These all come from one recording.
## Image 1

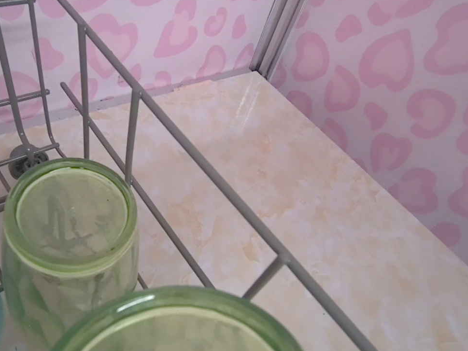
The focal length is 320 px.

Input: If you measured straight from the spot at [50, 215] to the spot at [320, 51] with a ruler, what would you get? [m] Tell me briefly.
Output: Close to 0.514 metres.
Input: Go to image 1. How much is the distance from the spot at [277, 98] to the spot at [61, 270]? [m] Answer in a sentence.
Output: They're about 0.460 metres apart.
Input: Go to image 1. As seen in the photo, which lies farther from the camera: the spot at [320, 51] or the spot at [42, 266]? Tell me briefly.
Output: Farther: the spot at [320, 51]
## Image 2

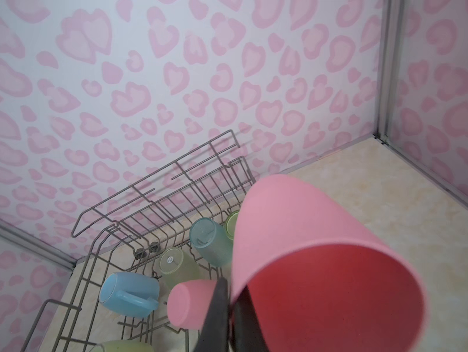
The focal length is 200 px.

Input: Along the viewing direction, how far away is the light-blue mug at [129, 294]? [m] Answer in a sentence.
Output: It's roughly 0.405 metres from the lens.
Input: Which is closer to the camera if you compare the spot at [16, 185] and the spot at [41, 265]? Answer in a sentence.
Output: It looks like the spot at [16, 185] is nearer.
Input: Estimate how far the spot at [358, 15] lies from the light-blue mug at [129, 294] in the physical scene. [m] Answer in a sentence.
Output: I get 0.741 metres.
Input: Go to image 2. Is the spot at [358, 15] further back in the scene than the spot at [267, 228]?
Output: yes
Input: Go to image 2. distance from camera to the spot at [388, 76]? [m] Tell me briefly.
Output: 0.492 metres from the camera.
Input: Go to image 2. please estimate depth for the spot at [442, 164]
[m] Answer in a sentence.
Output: It's about 0.473 metres away.
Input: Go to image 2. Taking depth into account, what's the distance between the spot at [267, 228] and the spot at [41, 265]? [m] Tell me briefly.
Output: About 0.976 metres apart.
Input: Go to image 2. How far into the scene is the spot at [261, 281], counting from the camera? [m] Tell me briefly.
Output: About 0.134 metres.
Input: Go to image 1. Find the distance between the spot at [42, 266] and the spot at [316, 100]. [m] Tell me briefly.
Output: Around 0.532 metres, point to point.
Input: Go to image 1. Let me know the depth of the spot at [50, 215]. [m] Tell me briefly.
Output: 0.144 metres, roughly.
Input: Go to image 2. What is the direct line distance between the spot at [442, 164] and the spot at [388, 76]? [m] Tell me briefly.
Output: Approximately 0.231 metres.
